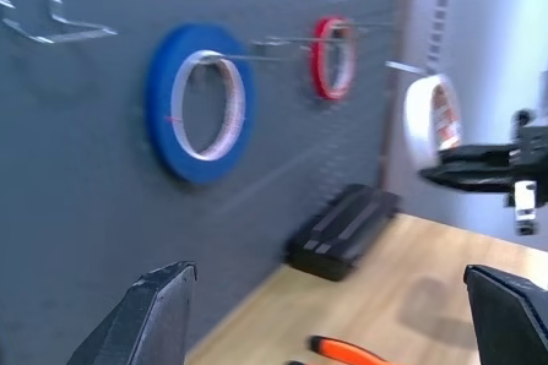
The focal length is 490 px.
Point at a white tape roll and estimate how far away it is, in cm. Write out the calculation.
Pixel: (430, 112)
Opposite edges: (423, 77), (437, 149)
Span in the image = √((437 − 423)² + (149 − 77)²) = 73 px
Actual span ≈ 6.0 cm
Depth = focal length × actual span / span in the image = 490 × 6.0 / 73 = 40.3 cm
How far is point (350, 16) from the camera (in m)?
0.560
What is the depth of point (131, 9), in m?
0.294
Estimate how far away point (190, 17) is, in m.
0.339
